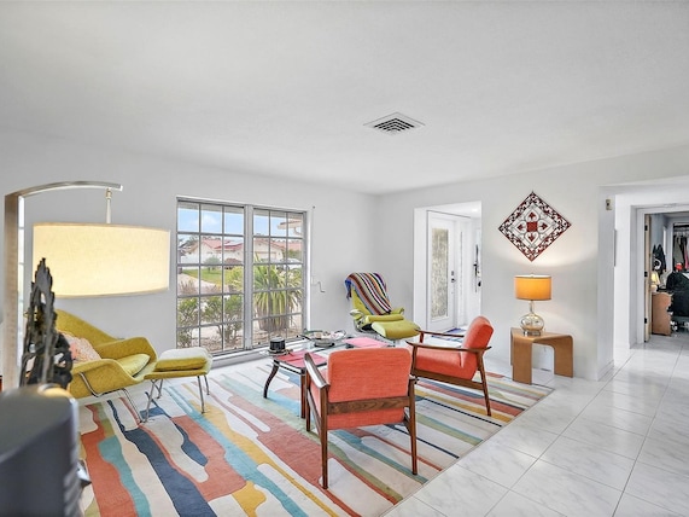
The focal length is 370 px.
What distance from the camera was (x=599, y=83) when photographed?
223 centimetres

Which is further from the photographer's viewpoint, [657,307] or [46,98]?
[657,307]

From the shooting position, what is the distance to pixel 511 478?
7.37 feet

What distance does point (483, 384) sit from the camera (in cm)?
312

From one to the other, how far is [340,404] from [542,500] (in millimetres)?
1245

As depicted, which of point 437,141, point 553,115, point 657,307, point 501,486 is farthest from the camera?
point 657,307

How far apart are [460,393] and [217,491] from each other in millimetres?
2351

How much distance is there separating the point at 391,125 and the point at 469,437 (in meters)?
2.48

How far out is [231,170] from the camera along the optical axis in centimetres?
457

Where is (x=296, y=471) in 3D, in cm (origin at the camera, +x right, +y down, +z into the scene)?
(-30, 134, 235)

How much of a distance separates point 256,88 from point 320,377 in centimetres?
190

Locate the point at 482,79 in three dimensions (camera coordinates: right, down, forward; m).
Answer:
(0.83, -1.07, 2.19)

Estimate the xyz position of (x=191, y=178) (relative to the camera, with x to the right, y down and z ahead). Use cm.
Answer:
(-174, -91, 426)

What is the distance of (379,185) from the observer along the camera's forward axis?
5444 mm

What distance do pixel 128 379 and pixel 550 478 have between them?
298cm

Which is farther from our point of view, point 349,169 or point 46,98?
point 349,169

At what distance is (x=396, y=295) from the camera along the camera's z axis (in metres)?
6.16

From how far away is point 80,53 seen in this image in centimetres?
199

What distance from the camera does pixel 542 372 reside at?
4.19 m

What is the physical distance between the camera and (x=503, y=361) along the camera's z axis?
186 inches

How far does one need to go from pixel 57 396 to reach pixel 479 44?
212 cm

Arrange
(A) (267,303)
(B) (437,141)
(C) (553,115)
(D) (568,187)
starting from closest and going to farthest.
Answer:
1. (C) (553,115)
2. (B) (437,141)
3. (D) (568,187)
4. (A) (267,303)

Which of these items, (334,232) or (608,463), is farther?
(334,232)
